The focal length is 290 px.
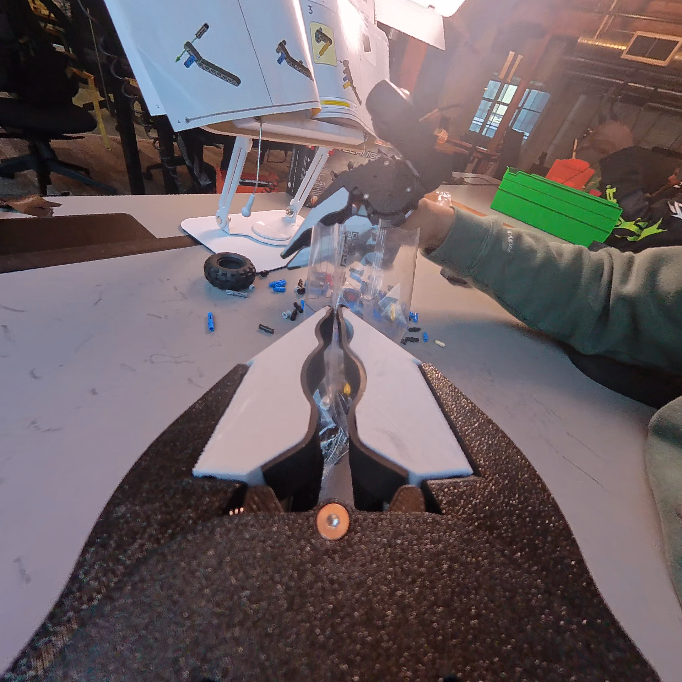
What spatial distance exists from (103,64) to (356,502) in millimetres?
2068

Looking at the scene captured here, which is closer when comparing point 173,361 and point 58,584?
point 58,584

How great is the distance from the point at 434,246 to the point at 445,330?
4.32 inches

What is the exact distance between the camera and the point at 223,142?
1.892 meters

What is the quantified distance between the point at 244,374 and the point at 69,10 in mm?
2618

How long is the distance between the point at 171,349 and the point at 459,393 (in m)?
0.245

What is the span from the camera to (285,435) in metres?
0.073

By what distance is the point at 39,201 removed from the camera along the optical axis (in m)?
0.367

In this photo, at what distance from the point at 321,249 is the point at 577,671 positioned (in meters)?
0.164

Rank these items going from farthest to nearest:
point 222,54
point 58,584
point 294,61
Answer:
1. point 294,61
2. point 222,54
3. point 58,584

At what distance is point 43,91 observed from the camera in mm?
1467

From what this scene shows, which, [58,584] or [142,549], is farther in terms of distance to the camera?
[58,584]

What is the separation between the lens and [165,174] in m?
1.623

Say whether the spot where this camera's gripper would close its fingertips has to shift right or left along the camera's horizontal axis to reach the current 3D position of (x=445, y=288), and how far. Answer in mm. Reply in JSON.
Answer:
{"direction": "right", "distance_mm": 179}

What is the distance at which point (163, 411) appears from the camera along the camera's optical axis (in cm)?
20.5

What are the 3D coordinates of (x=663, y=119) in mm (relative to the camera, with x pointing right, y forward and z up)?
(4597, 4076, 3160)

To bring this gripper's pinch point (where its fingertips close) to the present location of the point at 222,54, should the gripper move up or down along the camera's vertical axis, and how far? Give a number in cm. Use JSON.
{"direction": "up", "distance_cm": 22.7}

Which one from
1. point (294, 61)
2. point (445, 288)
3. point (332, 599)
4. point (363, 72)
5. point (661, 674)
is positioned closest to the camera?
point (332, 599)

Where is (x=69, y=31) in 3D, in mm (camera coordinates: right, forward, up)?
(-1394, 1471, 1589)

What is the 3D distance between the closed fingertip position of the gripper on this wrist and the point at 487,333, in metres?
0.330

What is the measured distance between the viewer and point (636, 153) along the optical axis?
4.179 ft

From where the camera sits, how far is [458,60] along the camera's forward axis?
3.132 metres

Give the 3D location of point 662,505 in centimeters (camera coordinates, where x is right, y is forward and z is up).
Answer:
(28.2, 25.1, -14.5)

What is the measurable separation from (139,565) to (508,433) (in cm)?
30.2

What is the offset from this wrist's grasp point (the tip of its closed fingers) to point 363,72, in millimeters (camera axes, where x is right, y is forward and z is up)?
(30, 226, 341)

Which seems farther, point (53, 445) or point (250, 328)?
point (250, 328)

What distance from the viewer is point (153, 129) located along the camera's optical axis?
1840 mm
